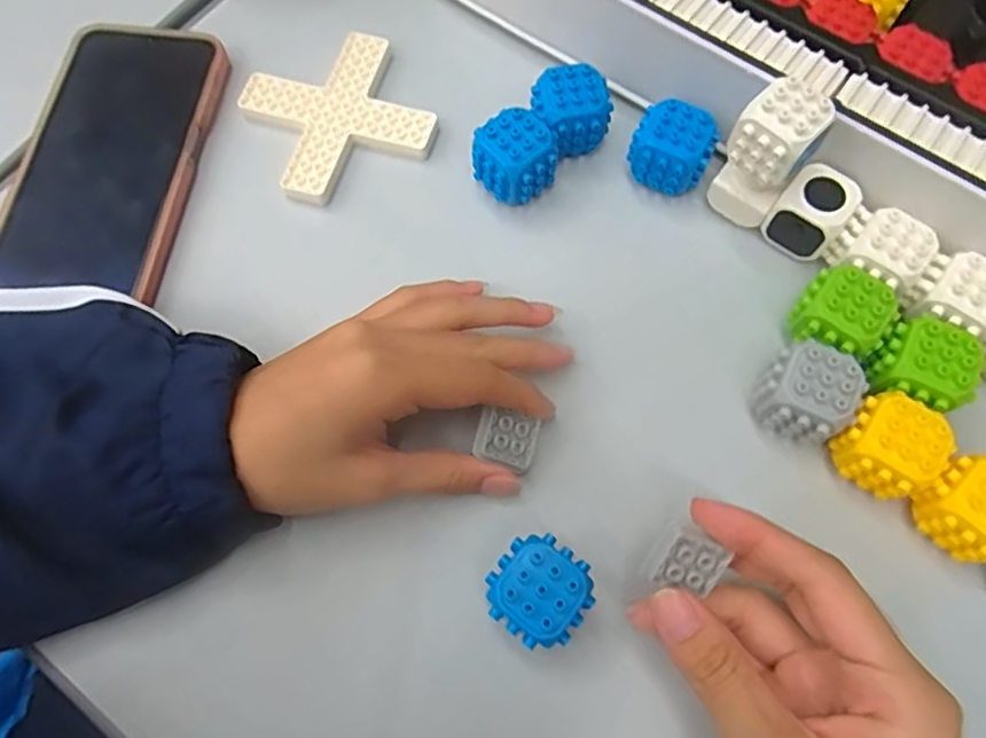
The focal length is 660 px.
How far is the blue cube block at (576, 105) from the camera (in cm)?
33.1
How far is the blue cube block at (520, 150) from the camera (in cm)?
32.3
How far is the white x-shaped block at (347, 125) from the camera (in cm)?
35.0
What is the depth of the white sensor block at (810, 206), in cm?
30.7
